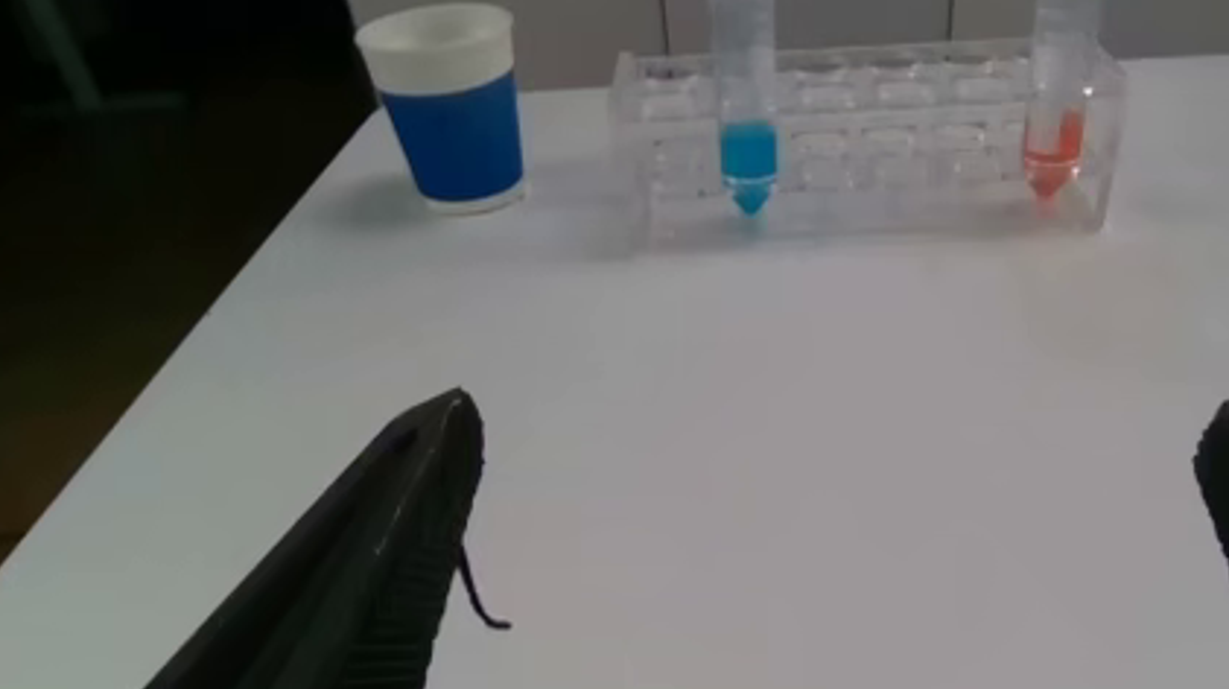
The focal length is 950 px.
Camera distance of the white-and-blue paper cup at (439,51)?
451 millimeters
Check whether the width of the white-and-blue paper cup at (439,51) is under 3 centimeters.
No
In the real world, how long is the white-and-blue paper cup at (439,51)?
107 millimeters
